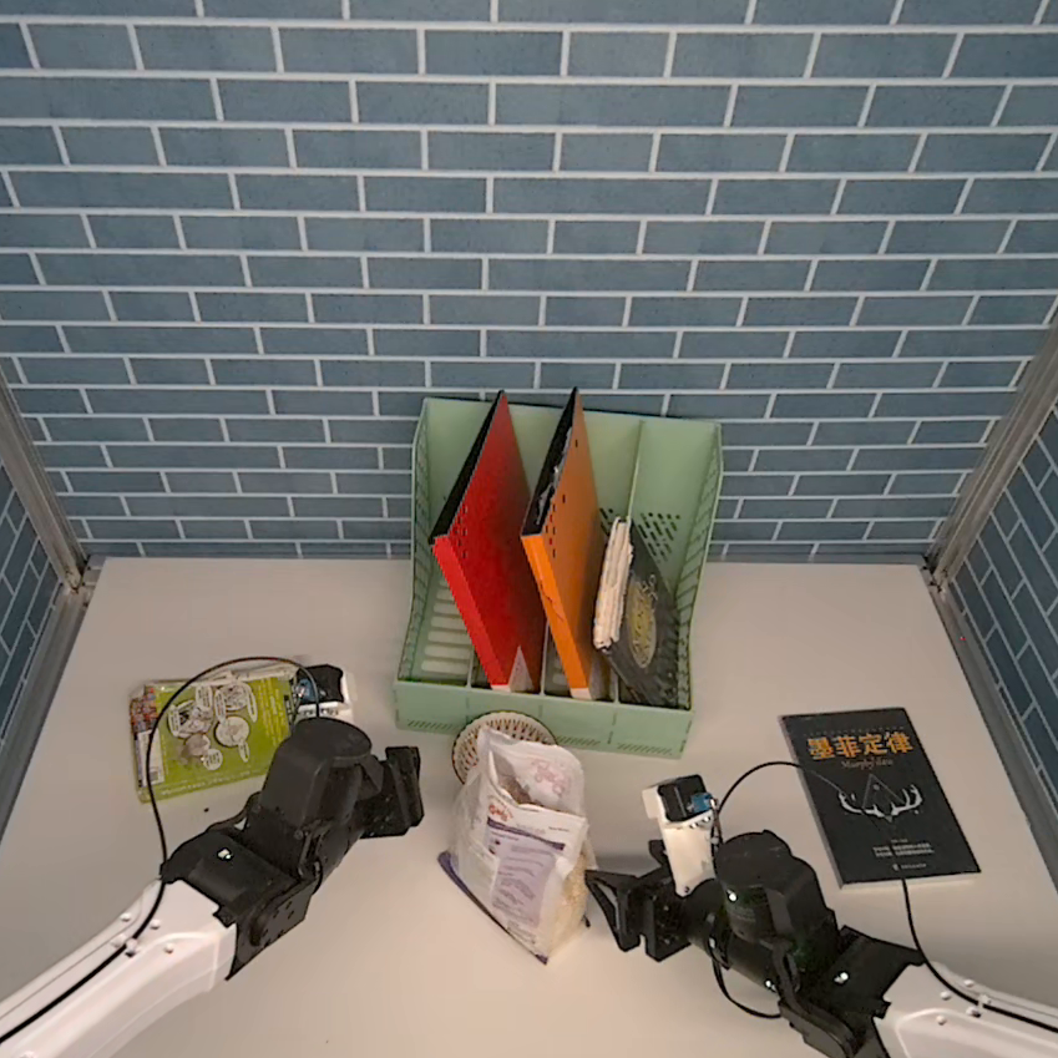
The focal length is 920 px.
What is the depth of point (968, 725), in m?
1.084
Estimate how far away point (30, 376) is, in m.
1.055
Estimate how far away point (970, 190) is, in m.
0.894
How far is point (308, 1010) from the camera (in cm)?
78.6
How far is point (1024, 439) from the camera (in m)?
1.099
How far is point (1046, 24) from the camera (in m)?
0.787
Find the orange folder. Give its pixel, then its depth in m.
(568, 556), 0.935 m
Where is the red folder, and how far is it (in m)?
(486, 556), 0.876 m
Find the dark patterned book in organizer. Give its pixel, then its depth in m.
(651, 656), 1.016 m
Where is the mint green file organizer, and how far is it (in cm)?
(664, 470), 105.0 cm
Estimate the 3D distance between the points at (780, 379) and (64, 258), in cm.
78.8
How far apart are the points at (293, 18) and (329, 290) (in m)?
0.249
